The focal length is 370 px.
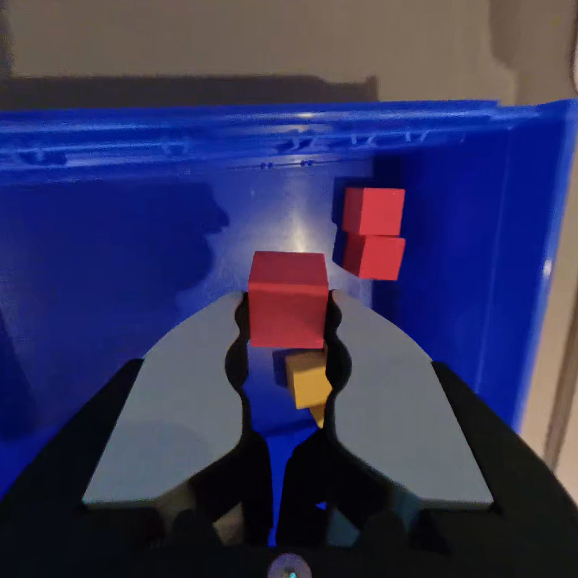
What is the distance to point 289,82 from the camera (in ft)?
0.690

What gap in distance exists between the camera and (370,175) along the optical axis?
9.16 inches

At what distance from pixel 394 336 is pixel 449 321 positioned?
124 mm

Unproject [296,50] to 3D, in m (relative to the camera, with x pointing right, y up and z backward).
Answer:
(0.004, 0.123, -0.207)

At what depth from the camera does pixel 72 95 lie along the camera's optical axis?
0.613ft

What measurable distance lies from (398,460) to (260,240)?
174mm

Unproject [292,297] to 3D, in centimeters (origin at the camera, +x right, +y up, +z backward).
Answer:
(0.1, -0.3, -11.8)

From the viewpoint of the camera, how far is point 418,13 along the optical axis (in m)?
0.218

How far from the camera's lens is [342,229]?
0.779 ft

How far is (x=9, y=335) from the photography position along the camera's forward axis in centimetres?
20.4

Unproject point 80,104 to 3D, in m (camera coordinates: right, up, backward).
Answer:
(-0.101, 0.087, -0.188)

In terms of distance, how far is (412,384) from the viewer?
85mm

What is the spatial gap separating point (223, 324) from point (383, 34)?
19.7 cm

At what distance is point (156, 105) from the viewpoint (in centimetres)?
19.7

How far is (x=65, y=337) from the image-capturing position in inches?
8.35
